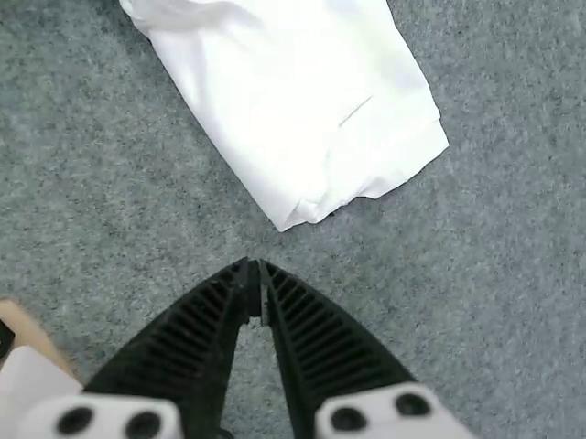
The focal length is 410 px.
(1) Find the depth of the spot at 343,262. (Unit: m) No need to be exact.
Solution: approximately 0.25 meters
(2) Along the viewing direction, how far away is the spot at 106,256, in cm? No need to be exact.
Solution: approximately 20 centimeters
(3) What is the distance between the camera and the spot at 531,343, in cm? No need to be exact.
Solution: approximately 32 centimeters
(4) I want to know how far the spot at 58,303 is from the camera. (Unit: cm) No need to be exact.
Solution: approximately 20 centimeters
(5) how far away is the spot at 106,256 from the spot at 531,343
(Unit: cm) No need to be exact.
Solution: approximately 31 centimeters
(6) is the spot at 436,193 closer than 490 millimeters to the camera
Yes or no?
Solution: yes
